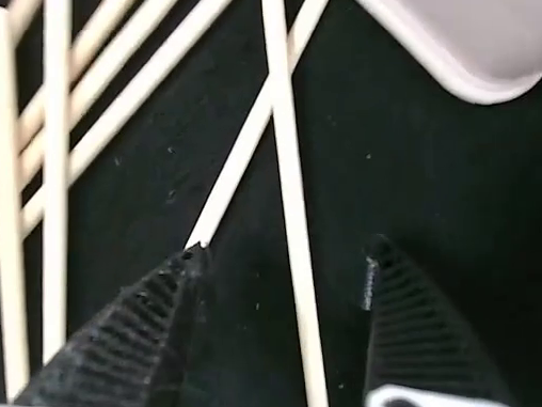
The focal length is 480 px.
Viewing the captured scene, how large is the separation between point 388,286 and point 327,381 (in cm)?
4.8

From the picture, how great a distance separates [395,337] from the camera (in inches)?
3.86

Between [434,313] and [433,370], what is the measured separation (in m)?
0.017

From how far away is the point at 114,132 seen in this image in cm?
13.7

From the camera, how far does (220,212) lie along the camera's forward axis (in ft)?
0.461

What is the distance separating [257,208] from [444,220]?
0.179 ft

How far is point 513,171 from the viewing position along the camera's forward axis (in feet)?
0.475

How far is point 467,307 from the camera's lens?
14.8 centimetres

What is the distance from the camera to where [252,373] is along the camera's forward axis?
145mm

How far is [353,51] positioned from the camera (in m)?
0.139

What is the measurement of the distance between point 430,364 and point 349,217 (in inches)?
2.33

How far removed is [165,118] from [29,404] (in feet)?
0.273

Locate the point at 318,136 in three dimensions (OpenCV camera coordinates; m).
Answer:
(0.014, -0.019, 0.141)

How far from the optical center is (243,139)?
0.457ft

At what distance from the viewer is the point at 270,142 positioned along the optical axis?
14.0 cm

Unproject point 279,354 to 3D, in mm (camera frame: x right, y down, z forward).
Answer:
(2, 45, 145)

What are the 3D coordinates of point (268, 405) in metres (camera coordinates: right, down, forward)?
(-0.001, 0.060, 0.146)

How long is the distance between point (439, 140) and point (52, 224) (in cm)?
11.4
